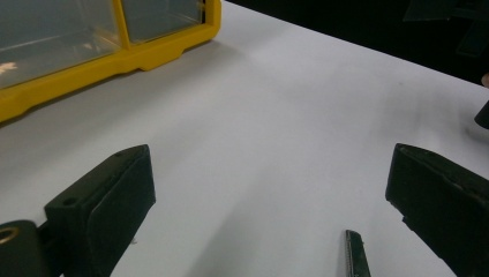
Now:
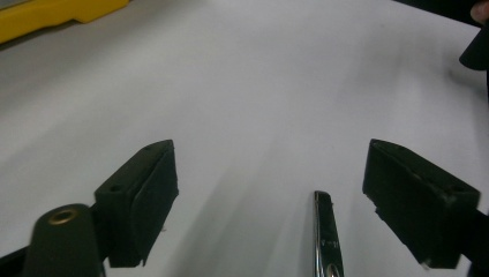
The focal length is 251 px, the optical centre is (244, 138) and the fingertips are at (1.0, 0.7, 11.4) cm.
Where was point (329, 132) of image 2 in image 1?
[356, 177]
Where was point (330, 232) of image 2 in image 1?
[363, 268]
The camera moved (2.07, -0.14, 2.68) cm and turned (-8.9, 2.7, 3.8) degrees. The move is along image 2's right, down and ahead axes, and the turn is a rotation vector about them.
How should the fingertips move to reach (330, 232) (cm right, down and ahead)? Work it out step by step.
Same point in image 1: (363, 268)
Lens distortion: small
With the camera's turn undone = (363, 268) rotated by (8.9, -2.7, -3.8) degrees = (349, 213)
Shift in x = 349 - 330 = 19 px
Pixels from centre = 349 - 244 = 105 px
Depth = (focal length * move right - pixels from centre * move ahead) / shift = (251 * 2.07 - 105 * 2.68) / 19 = (519.57 - 281.4) / 19 = 238.17 / 19 = 12.5 cm
Right of the camera = (x - centre x) * depth / focal length = (330 - 244) * 12.5 / 251 = 4.3 cm
Down from the camera = (y - centre y) * depth / focal length = (232 - 138) * 12.5 / 251 = 4.7 cm
From the fingertips = (right, down, depth) - fingertips = (4.3, 4.7, 12.5) - (1.0, 0.7, 11.4) = (3.3, 4.0, 1.1) cm
Would the fingertips close on that exact spot? no
